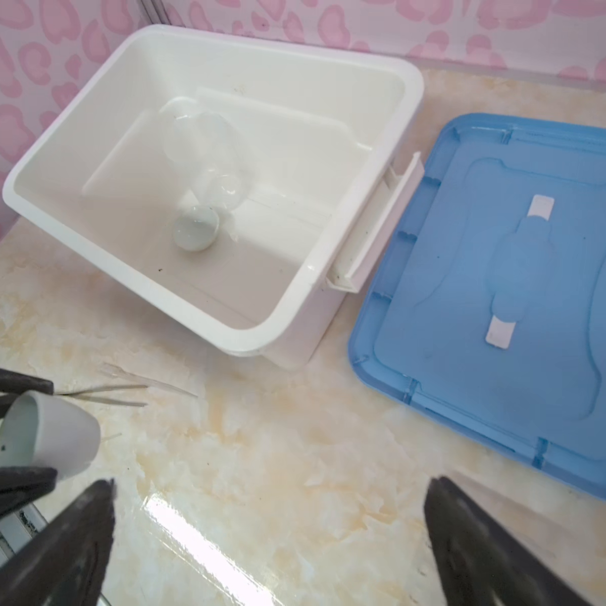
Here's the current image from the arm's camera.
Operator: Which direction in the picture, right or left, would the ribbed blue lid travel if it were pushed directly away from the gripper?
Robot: right
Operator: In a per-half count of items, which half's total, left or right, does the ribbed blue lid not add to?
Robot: left
